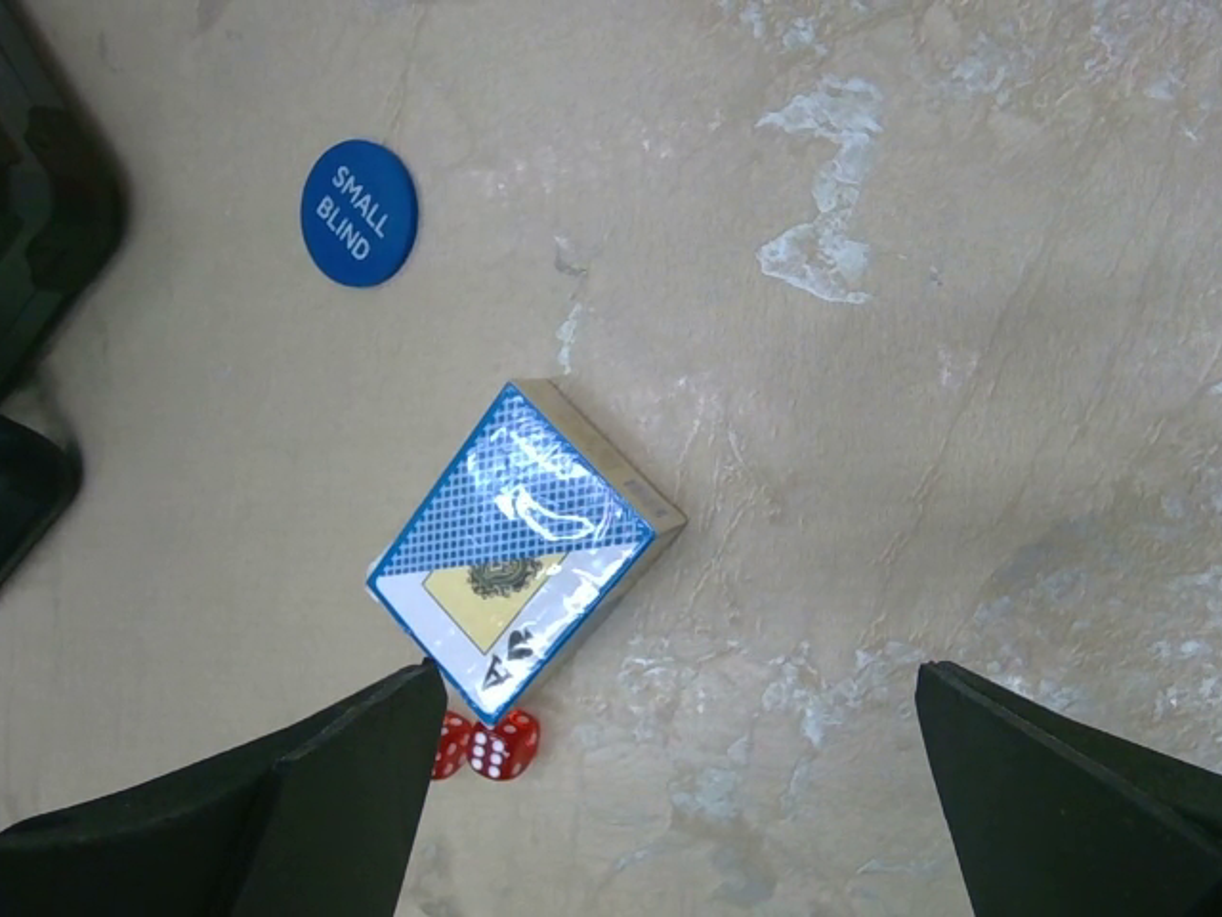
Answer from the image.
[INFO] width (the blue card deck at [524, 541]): 6.6cm
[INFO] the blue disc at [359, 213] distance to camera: 28.0cm
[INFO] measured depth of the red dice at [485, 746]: 27.0cm
